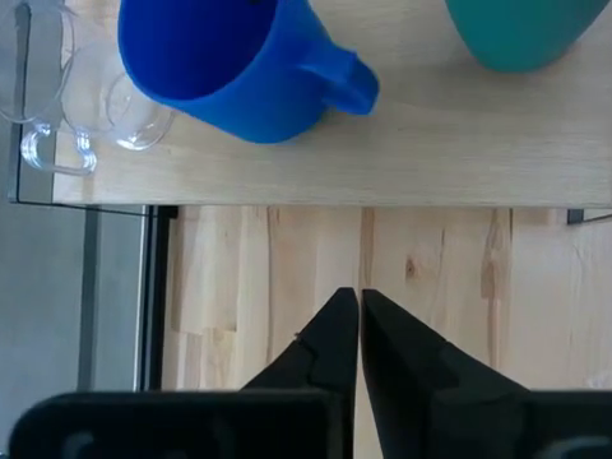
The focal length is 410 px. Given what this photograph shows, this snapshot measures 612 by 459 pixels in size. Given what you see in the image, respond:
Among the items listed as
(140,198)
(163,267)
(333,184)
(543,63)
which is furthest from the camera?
(163,267)

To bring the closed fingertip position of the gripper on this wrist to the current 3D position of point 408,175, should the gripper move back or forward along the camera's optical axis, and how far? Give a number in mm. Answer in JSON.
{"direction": "forward", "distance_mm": 123}

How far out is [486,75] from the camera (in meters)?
0.219

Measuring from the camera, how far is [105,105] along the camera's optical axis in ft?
1.063

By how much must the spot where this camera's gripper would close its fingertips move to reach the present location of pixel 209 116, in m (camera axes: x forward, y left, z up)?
(0.088, 0.059, 0.074)

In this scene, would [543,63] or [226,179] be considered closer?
[543,63]

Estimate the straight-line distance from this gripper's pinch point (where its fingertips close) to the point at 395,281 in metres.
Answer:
0.273

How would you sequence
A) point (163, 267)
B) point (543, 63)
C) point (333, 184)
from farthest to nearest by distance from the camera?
point (163, 267)
point (333, 184)
point (543, 63)

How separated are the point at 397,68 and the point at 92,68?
0.243 m

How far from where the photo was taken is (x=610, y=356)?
11.99 inches

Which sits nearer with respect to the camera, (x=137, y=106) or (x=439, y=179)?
(x=439, y=179)

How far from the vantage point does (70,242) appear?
1.761 metres

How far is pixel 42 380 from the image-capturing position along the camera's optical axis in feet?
5.865

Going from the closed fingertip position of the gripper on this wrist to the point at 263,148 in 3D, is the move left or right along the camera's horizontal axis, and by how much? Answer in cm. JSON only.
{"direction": "left", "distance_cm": 4.1}

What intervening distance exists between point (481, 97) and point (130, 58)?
0.588 feet

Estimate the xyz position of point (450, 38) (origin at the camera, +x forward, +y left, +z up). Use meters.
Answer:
(0.227, -0.081, 0.106)

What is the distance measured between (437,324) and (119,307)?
1.552m

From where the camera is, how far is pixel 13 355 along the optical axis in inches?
73.48

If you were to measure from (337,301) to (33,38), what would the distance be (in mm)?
352

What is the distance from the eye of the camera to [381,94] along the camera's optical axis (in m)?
0.241

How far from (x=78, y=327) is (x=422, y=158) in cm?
185.4

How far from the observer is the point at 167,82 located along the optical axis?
206 millimetres

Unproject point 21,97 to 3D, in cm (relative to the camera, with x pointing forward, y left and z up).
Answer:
(29.8, 20.2, 9.4)

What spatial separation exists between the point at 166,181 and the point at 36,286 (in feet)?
6.221

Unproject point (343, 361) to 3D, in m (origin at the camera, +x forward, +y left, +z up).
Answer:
(0.065, -0.006, -0.021)

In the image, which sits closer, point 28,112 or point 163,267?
point 28,112

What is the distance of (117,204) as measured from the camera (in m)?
0.318
